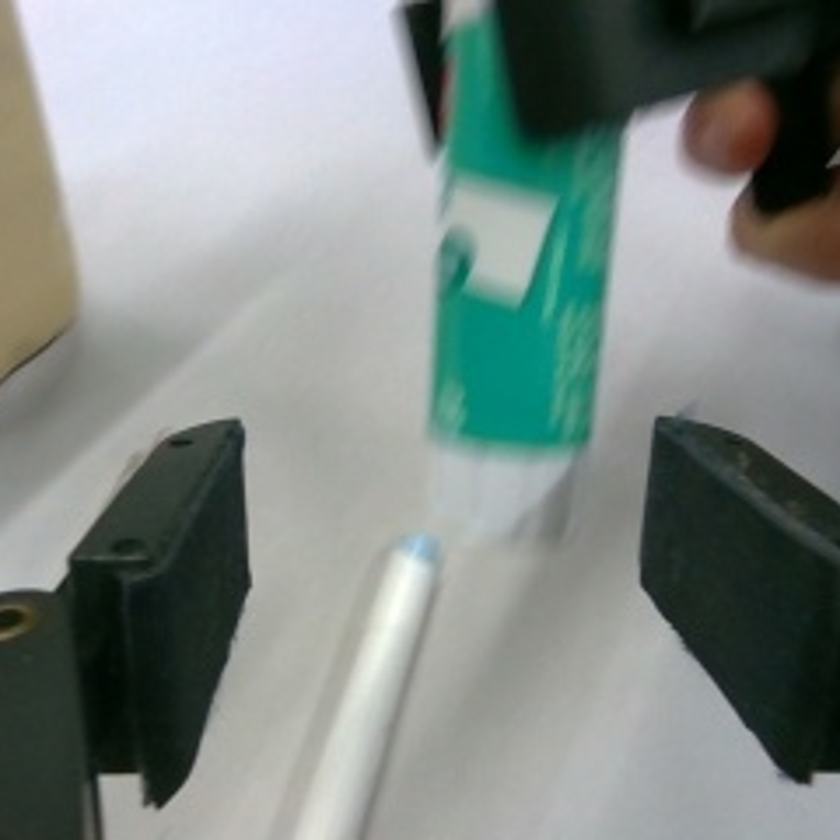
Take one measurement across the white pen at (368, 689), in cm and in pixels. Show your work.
True span ≈ 1.3 cm
Edge pixels: (346, 682), (399, 699)
Span in the image = sqrt((399 - 346)^2 + (699 - 682)^2) = 56 px
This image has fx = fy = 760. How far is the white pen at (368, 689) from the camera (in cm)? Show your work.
Depth = focal length * true span / span in the image = 760 * 1.3 / 56 = 17.6 cm
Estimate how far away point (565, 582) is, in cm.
20.8
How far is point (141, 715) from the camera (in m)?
0.071
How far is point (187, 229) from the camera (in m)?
0.277
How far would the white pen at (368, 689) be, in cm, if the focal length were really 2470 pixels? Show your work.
Depth = focal length * true span / span in the image = 2470 * 1.3 / 56 = 57.3 cm
